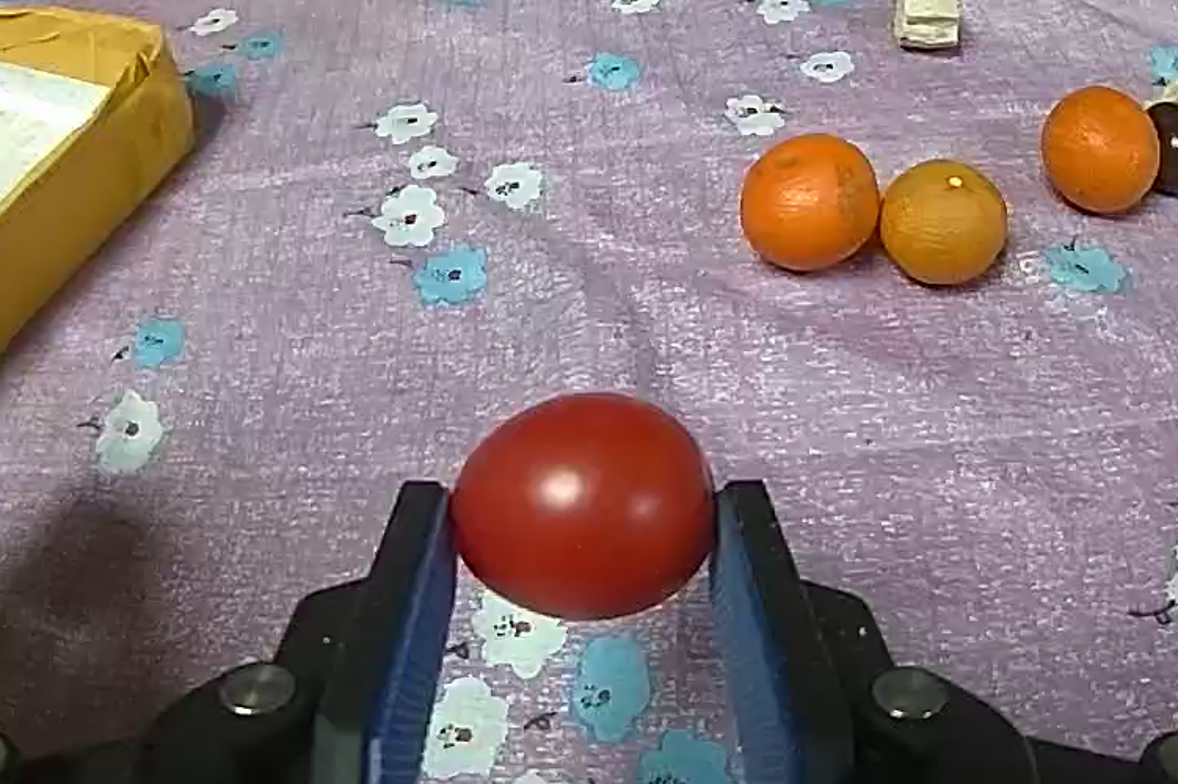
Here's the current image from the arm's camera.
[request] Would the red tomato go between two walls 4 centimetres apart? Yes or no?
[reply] yes
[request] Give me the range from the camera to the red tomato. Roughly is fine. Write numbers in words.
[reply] ten centimetres
